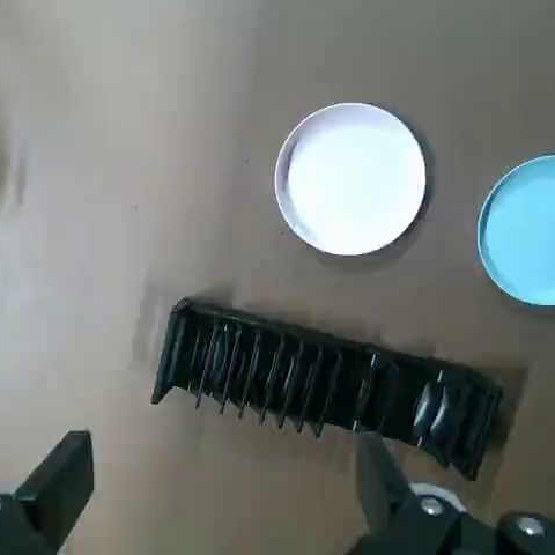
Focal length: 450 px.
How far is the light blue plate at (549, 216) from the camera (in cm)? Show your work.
Physical size ≈ 18.6 cm
Edge pixels: (549, 156), (549, 304)
Size in the image = 304 - 156 = 148 px
Depth = focal length * physical size / size in the image = 450 * 18.6 / 148 = 56.6 cm
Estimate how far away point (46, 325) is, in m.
0.61
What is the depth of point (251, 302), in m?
0.59
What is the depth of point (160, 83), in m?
0.56
